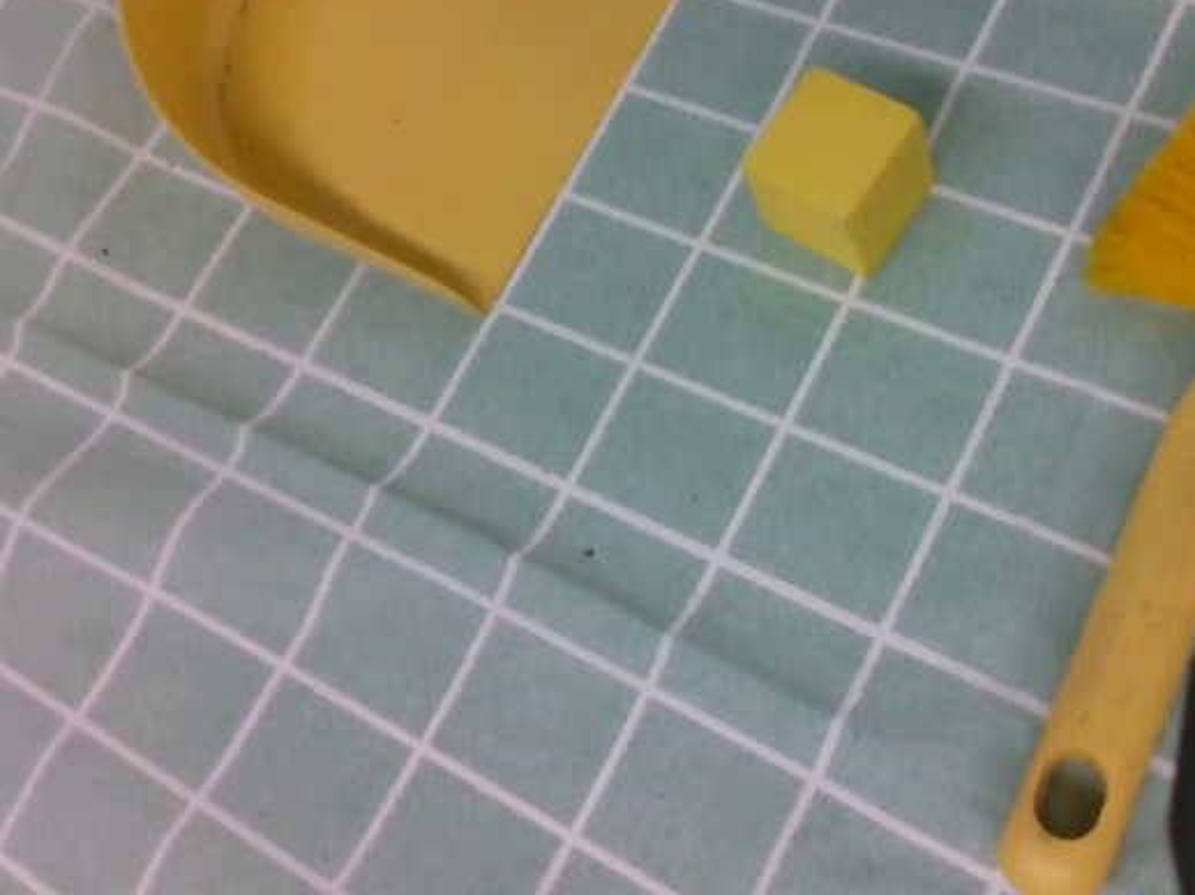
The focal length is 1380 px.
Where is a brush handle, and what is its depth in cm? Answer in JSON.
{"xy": [1177, 547], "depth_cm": 31.5}
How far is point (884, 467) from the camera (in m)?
0.35
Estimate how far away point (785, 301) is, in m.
0.38
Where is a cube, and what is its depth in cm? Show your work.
Pixel: (843, 169)
Opposite edges: (799, 244), (882, 92)
Size in the image = √((882 - 799)² + (244 - 92)²) = 173 px
True size ≈ 4.8 cm
Depth = focal length × true size / size in the image = 1380 × 4.8 / 173 = 38.3 cm
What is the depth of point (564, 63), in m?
0.42
